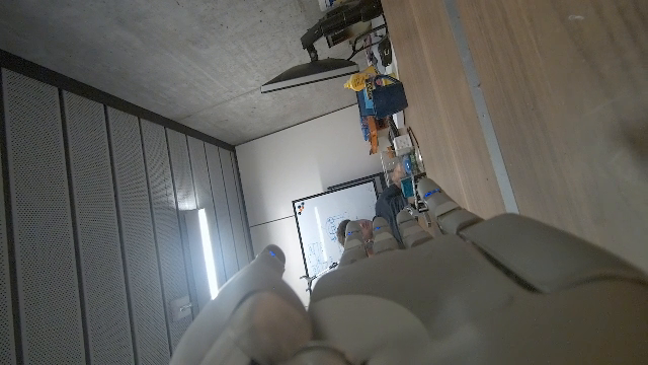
Prompt: Depth of point x=115, y=138 from the viewer?
1) 2.85 metres 2) 1.37 metres
Response: 2

Prompt: Checking: how far is point x=270, y=218 from my camera right now?
1) 1.21 metres 2) 2.44 metres 3) 0.60 metres
Response: 2

Prompt: How far does point x=310, y=274 lie from the point of view of this shot?
1) 4.37 metres 2) 2.04 metres 3) 9.36 metres 4) 20.05 metres
Response: 2

